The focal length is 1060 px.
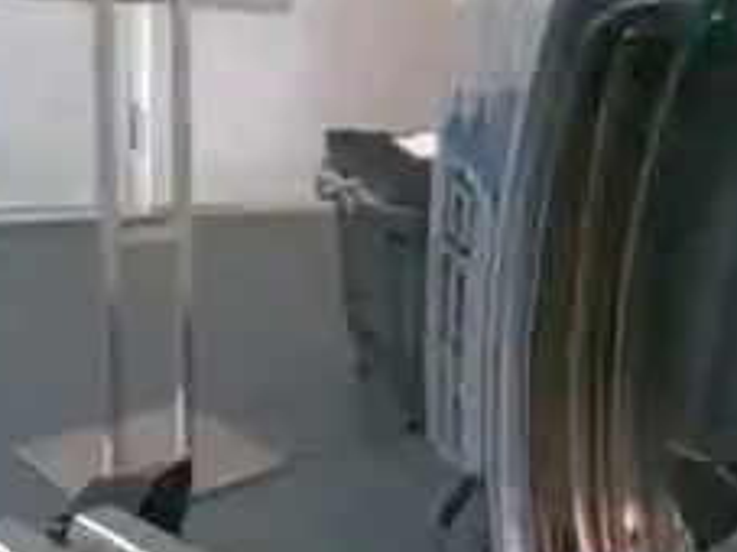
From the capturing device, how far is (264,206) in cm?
346.2

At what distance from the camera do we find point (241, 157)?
3414mm

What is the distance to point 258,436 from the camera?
5.436 feet

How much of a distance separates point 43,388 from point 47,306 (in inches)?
21.56

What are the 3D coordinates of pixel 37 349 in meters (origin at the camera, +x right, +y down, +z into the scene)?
(-0.651, 0.141, 2.102)

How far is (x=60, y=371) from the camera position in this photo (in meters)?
1.978

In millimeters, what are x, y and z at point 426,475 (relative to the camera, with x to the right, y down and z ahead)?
(84, 283, 1535)

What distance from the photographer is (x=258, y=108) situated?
3.402 metres

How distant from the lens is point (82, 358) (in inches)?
81.15

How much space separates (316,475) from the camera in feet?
5.023

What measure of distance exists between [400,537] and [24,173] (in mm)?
2241

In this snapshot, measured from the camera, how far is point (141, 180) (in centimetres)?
322.3

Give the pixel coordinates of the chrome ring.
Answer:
(582, 258)
